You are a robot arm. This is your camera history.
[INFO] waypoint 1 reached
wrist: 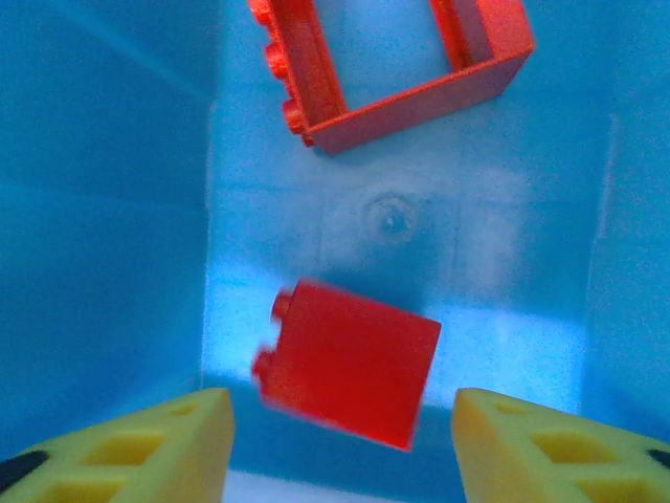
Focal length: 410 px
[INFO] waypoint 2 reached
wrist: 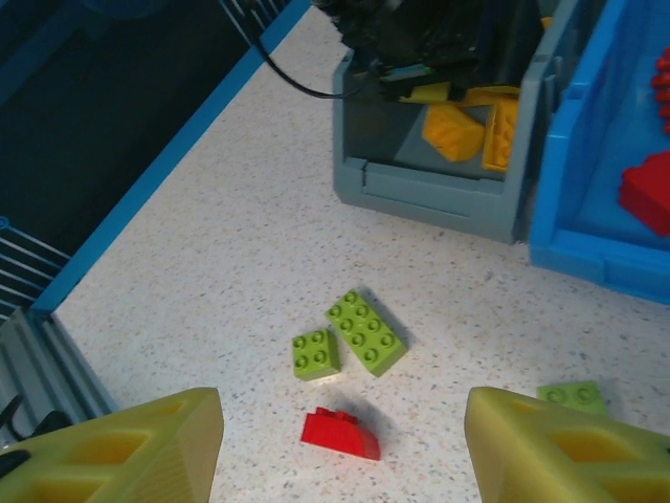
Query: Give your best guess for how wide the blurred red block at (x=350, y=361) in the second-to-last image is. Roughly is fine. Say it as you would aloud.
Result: Four centimetres
